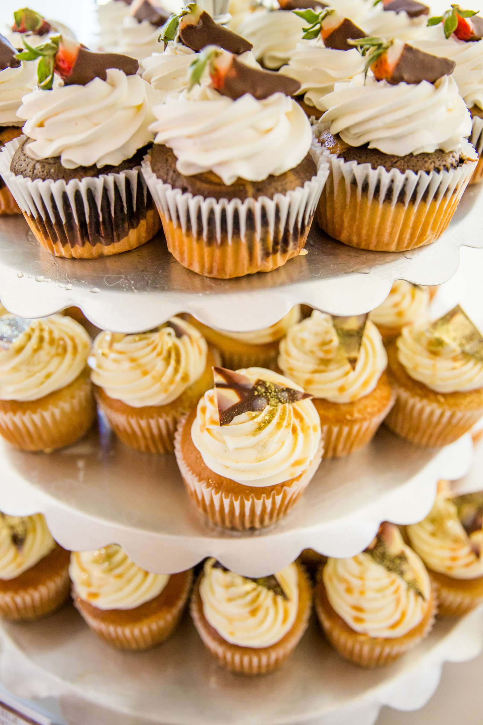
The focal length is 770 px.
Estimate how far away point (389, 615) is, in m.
0.425
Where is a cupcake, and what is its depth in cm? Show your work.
Pixel: (234, 170)
Edges: (229, 53), (238, 275)
Size in the image = √((238 - 229)² + (275 - 53)²) = 222 px
Real size ≈ 8.6 cm
Distance = focal length · real size / size in the image = 770 · 8.6 / 222 = 29.8 cm
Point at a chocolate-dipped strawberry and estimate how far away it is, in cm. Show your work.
Pixel: (73, 62)
Edges: (17, 57), (138, 67)
Size in the image = √((138 - 17)² + (67 - 57)²) = 121 px
Real size ≈ 4.8 cm
Distance = focal length · real size / size in the image = 770 · 4.8 / 121 = 30.5 cm
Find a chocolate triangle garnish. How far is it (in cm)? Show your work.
Pixel: (248, 394)
Edges: (216, 394), (311, 397)
Size in the image = √((311 - 216)² + (397 - 394)²) = 95 px
Real size ≈ 4.3 cm
Distance = focal length · real size / size in the image = 770 · 4.3 / 95 = 34.9 cm
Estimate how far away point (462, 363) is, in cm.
42.7
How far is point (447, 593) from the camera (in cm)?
46.7
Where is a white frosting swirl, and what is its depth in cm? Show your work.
Pixel: (232, 133)
Edges: (150, 127), (311, 140)
Size in the image = √((311 - 150)² + (140 - 127)²) = 162 px
Real size ≈ 6.1 cm
Distance = focal length · real size / size in the image = 770 · 6.1 / 162 = 29.0 cm
